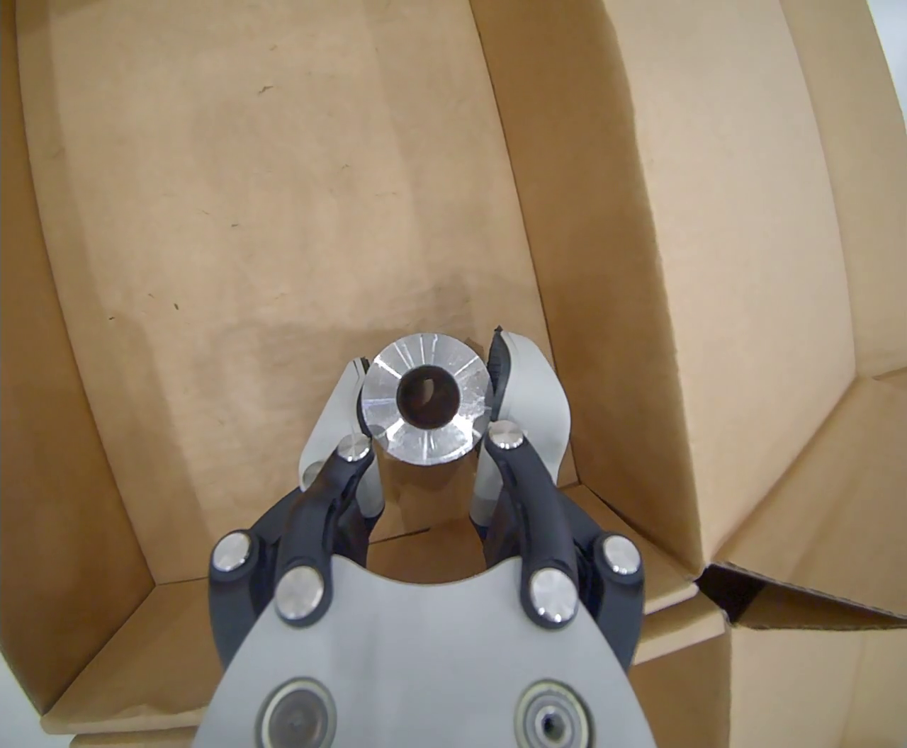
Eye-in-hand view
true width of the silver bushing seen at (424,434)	1.5 inches
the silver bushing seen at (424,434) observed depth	3.9 inches
